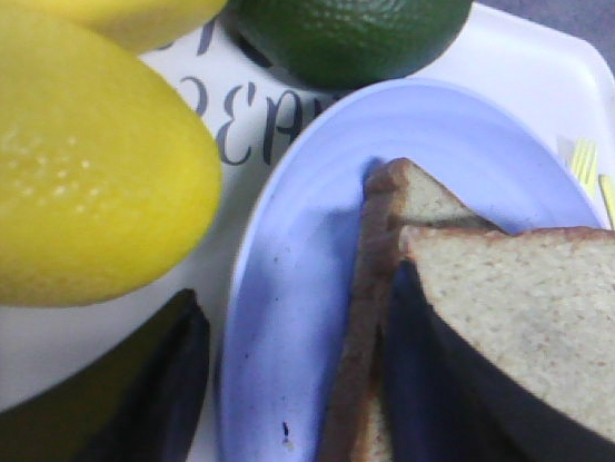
Distance of the dark green avocado at pixel <353, 17> from the lens? A rough figure will do. The dark green avocado at pixel <353, 17> is at a depth of 16 cm.
How much distance separates the camera from the yellow lemon at pixel <66, 168>? A rough figure will do. From the viewpoint of this photo, the yellow lemon at pixel <66, 168> is 8 cm away.
So how far is the dark green avocado at pixel <353, 17> from the yellow lemon at pixel <66, 168>? A rough figure will do. The actual distance between the dark green avocado at pixel <353, 17> and the yellow lemon at pixel <66, 168> is close to 11 cm.
i need the depth for the spot at pixel <299, 30>
A rough figure will do. The range from the camera to the spot at pixel <299, 30> is 17 cm.
How far away from the viewer does the spot at pixel <309, 400> sit? A rough figure will do. From the viewpoint of this photo, the spot at pixel <309, 400> is 18 cm away.
Is the spot at pixel <467, 78> at less than 10 cm from the camera? Write 1 for yes and 0 for no. 0
Give the depth of the spot at pixel <475, 311> relative to the camera. A rough figure will do. From where the picture was taken, the spot at pixel <475, 311> is about 16 cm away.
